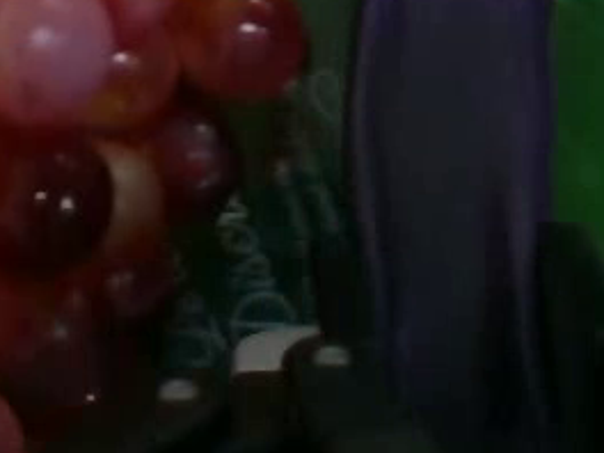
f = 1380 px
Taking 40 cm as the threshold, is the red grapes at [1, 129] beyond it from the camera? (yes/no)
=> No
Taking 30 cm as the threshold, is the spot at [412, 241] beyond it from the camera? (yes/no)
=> No
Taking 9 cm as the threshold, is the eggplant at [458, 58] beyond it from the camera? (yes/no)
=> Yes
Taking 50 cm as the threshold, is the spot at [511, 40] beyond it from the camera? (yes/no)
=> No
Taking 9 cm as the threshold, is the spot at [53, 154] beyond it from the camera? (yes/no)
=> Yes
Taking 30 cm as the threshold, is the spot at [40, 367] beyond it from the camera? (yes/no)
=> No
